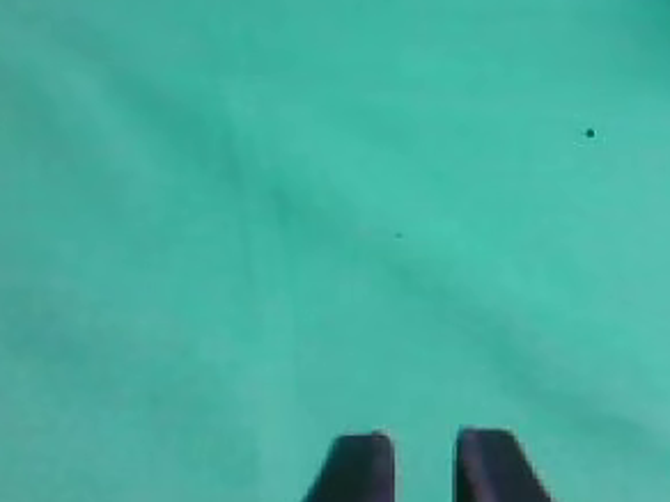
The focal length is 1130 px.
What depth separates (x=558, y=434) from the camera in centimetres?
28.2

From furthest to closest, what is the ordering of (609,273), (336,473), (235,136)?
(235,136) → (609,273) → (336,473)

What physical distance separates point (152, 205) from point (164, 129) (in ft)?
0.133

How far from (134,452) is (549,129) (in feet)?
0.585

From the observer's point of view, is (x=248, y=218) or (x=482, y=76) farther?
(x=482, y=76)

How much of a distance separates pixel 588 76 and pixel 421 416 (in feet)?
0.552

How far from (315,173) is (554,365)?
0.109 meters

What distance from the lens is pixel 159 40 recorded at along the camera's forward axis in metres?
0.433

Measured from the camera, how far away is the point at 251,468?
0.281 metres

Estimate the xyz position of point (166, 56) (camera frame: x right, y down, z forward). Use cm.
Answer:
(-6.3, -7.3, 42.5)

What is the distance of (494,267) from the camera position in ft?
1.081

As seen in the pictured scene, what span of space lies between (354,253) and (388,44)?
0.119m

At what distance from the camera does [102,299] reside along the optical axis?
1.082 ft

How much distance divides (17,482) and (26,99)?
0.553 feet

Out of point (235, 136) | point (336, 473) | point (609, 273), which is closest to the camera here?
point (336, 473)

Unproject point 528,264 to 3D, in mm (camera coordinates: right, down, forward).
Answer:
(57, 4, 330)

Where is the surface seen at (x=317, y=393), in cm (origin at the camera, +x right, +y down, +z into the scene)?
(-0.4, 3.7, 29.8)

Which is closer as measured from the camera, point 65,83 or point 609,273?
point 609,273

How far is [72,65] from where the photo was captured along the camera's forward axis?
424 millimetres

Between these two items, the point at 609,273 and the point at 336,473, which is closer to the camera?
the point at 336,473

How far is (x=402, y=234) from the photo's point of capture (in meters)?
0.342

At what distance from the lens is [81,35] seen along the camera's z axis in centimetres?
43.9

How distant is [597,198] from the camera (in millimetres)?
351
